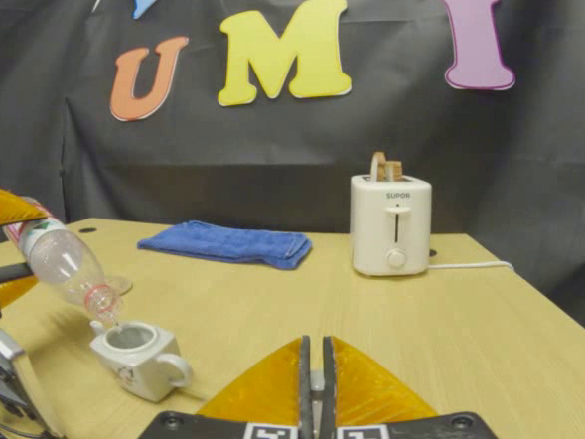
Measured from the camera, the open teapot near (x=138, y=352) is 7.8 inches away.
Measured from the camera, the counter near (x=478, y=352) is 10.0 inches away.
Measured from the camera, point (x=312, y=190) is 28.9 inches away.
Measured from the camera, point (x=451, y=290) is 16.1 inches away.
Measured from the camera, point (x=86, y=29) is 36.5 inches away.
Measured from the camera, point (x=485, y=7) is 17.1 inches away.
